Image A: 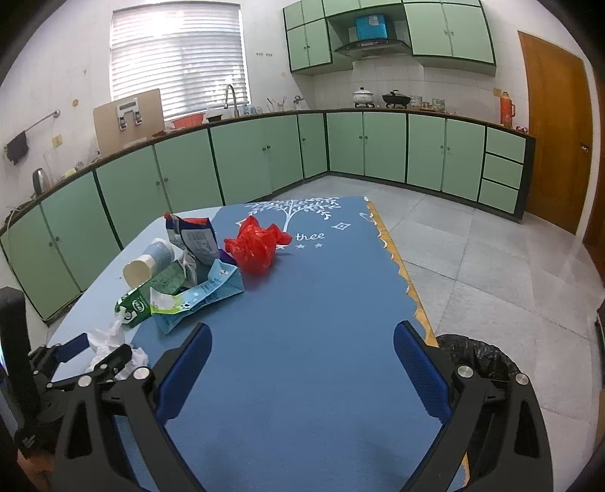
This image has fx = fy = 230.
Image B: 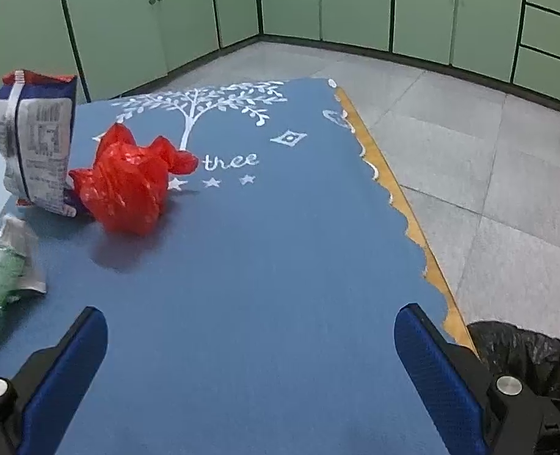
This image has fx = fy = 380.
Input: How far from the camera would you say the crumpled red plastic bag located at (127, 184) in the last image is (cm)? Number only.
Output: 20.4
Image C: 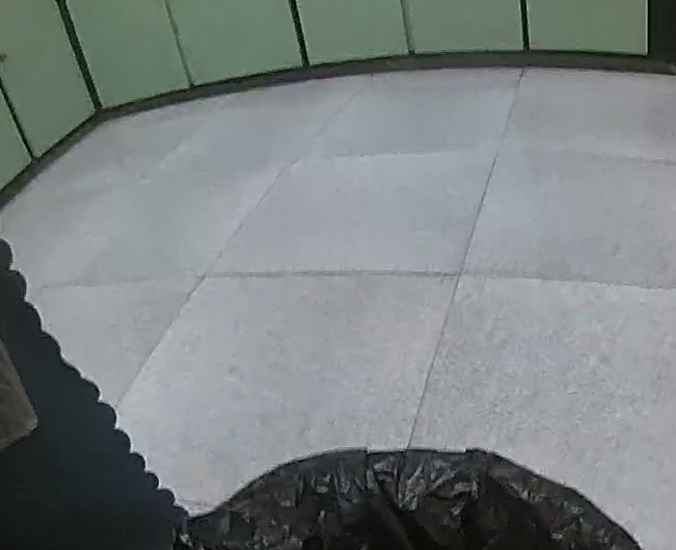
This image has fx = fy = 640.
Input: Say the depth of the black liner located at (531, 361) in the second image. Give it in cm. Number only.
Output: 36.2
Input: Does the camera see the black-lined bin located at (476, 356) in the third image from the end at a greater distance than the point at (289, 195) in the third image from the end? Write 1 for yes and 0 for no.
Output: 0
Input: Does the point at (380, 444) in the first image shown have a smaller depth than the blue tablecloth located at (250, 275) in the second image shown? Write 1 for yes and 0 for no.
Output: 1
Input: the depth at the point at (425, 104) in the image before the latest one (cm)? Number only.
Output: 155.2
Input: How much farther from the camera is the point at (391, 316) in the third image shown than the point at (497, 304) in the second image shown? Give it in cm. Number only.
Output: 22.7
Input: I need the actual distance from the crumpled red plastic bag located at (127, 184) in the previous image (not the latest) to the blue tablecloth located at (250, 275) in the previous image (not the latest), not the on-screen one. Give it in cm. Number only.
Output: 8.9
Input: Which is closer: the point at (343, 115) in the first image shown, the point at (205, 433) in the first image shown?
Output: point at (205, 433) in the first image shown
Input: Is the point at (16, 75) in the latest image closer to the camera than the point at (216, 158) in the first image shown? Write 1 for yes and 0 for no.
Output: 0
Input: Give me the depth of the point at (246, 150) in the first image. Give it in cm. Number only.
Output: 170.1
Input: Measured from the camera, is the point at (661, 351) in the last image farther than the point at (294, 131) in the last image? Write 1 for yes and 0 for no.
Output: 0
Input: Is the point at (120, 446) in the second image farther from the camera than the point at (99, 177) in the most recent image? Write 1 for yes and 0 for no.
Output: 0
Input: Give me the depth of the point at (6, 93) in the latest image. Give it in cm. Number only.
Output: 203.9
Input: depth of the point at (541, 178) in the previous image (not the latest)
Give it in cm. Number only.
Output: 111.9
